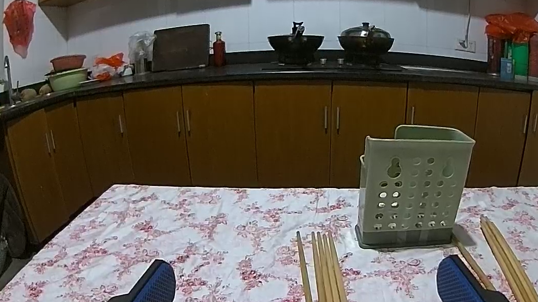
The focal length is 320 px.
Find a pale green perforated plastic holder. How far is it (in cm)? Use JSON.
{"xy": [412, 191], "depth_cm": 36.2}
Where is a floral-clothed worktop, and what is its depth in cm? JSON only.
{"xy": [205, 298], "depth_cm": 30.0}
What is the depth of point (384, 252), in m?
0.38
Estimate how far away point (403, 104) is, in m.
1.52
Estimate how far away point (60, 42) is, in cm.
181.6
